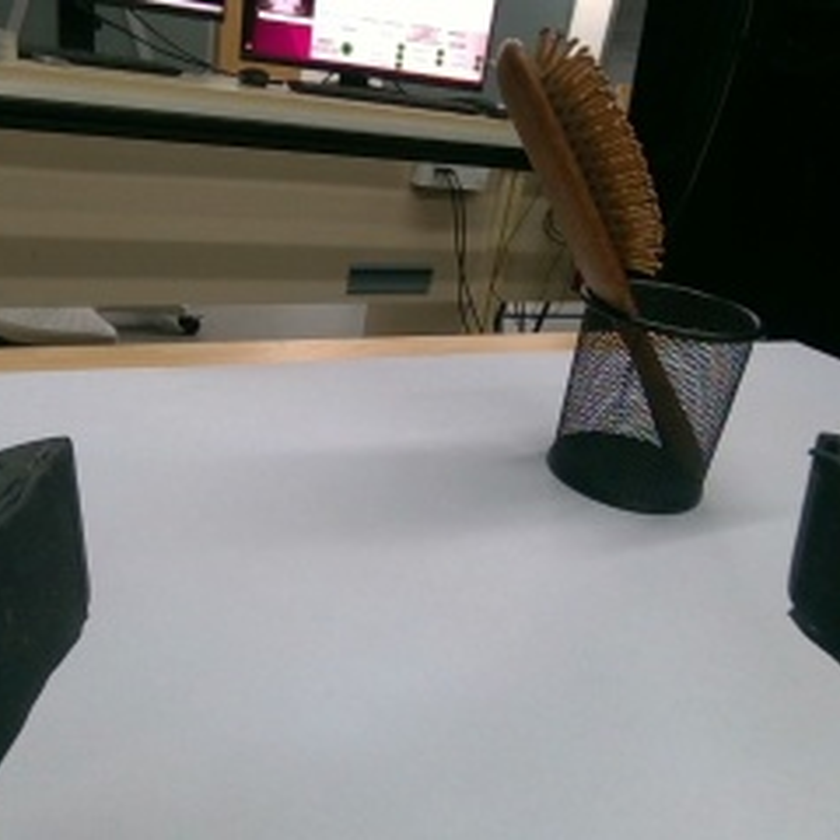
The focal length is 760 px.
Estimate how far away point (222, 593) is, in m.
0.285
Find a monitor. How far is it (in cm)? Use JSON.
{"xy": [397, 43], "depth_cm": 181.4}
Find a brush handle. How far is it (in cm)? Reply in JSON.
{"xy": [540, 131], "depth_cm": 32.3}
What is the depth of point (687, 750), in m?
0.243
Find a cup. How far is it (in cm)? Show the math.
Position in the image: (659, 358)
Edges: (571, 370), (724, 421)
Span in the image = √((724 - 571)² + (421 - 370)²) = 161 px
Actual span ≈ 7.7 cm
Distance = focal length · actual span / span in the image = 760 · 7.7 / 161 = 36.3 cm
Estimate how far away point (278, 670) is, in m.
0.253
